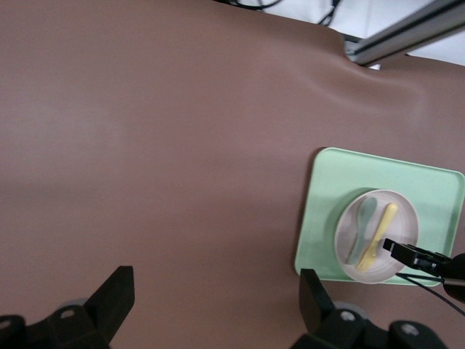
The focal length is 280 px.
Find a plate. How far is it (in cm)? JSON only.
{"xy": [402, 229], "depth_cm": 58.7}
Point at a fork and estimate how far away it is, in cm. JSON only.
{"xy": [368, 257], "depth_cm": 56.3}
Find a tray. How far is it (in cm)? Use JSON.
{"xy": [344, 174], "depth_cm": 56.2}
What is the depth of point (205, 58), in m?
0.48
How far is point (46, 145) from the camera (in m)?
0.44
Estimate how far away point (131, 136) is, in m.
0.47
